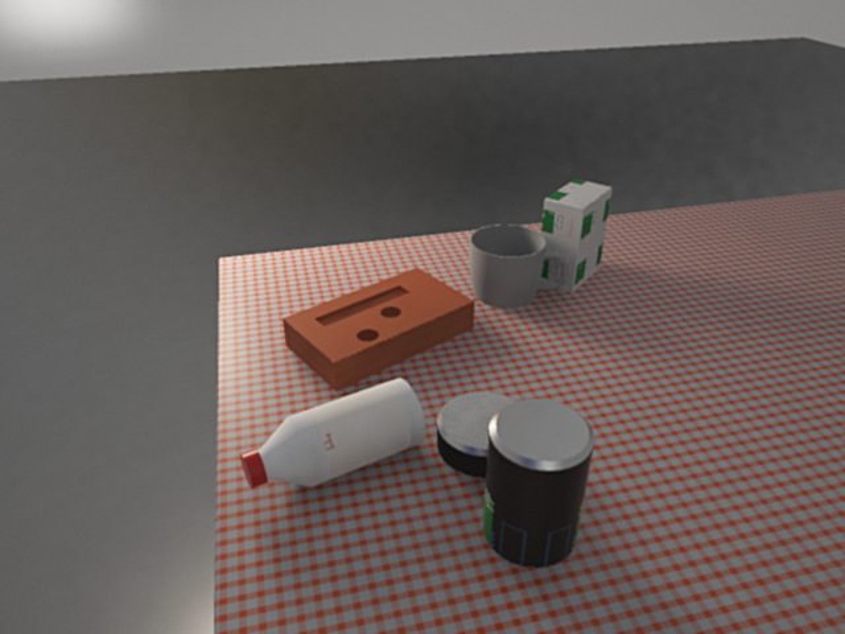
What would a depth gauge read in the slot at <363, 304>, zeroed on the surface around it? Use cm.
0.6
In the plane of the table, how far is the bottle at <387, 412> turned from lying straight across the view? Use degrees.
30
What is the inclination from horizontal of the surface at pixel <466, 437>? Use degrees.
2
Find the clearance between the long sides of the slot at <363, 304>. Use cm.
2.1
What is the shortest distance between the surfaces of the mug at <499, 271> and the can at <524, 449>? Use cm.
29.6
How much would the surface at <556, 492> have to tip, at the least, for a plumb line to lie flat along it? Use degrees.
0
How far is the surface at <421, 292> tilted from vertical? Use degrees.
90
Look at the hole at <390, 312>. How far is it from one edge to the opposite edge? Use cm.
2.4
